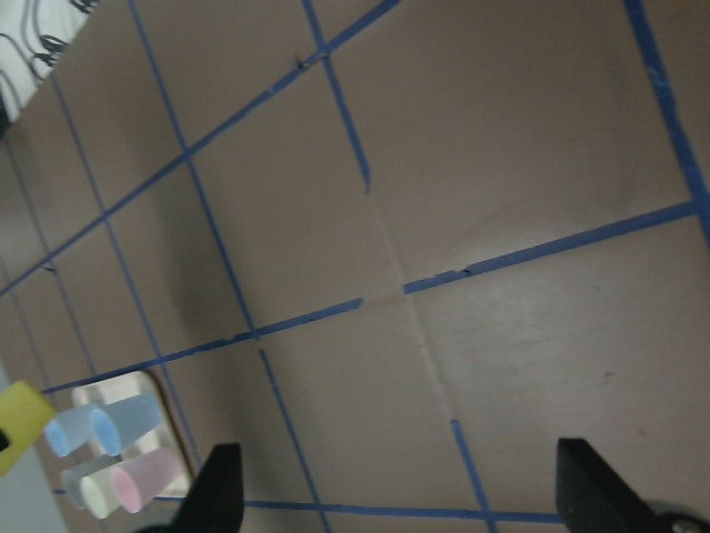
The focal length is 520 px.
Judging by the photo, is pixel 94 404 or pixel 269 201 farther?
pixel 94 404

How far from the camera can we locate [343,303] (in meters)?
0.552

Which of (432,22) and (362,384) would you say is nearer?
(432,22)

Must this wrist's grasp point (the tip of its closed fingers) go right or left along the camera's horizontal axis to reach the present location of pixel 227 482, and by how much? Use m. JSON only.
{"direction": "left", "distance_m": 0.044}

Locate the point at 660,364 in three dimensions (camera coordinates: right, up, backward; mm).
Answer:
(226, -73, -383)

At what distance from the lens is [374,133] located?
0.476 meters

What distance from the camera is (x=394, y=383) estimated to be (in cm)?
54.0

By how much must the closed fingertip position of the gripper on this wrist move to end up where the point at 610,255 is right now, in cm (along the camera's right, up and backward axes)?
(17.7, 6.6, -22.4)

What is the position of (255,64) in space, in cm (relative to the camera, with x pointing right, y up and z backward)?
(-10.6, 21.0, -53.7)

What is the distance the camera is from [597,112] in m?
0.364

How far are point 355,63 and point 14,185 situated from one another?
2.616 feet

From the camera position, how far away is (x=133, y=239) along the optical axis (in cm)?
76.1

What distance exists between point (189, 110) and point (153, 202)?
0.515 ft

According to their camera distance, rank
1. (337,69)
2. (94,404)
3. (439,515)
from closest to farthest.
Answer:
(337,69) < (439,515) < (94,404)

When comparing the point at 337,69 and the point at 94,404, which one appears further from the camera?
the point at 94,404

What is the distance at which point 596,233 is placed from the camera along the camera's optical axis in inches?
15.19

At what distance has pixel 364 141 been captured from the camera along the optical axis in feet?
1.589

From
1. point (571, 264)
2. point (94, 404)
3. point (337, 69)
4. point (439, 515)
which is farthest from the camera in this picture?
point (94, 404)

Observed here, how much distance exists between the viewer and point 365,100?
472 mm

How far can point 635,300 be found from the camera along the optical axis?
1.254 ft

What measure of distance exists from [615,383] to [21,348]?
1203mm

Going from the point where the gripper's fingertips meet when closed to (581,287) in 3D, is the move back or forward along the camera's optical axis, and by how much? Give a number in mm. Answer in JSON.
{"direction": "forward", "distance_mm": 242}

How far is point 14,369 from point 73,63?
0.805m

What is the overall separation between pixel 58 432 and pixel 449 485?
0.728 metres

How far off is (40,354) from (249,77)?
2.843ft

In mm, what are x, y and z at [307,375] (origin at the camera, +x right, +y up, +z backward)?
(-59, -130, -615)

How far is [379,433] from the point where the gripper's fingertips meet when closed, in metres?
0.429
